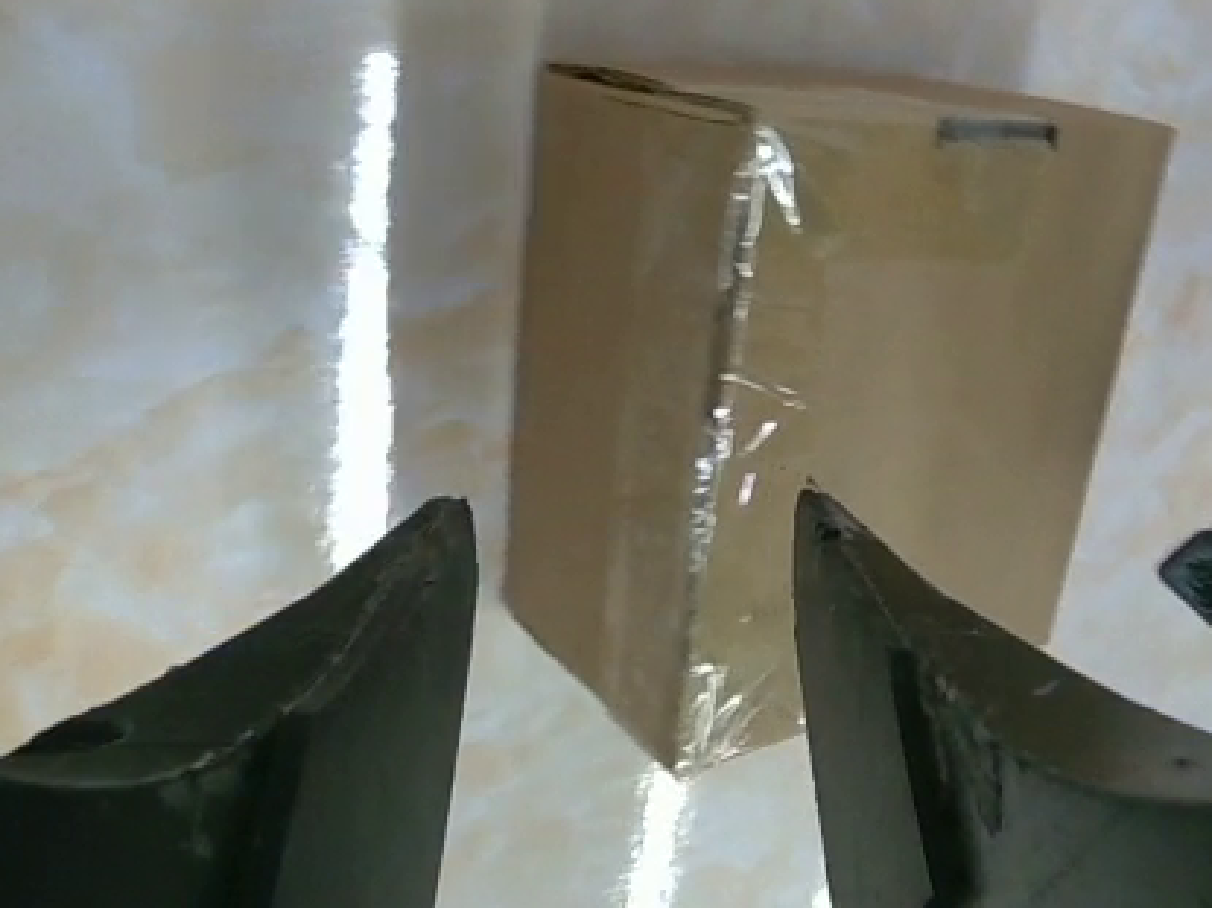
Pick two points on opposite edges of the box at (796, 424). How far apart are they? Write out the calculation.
True span ~ 11.6 cm
Edges: (518, 399), (1094, 451)
Span in pixels = sqrt((1094 - 518)**2 + (451 - 399)**2) = 578 px
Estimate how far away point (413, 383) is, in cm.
21.0
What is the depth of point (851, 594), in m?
0.11
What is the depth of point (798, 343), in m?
0.17
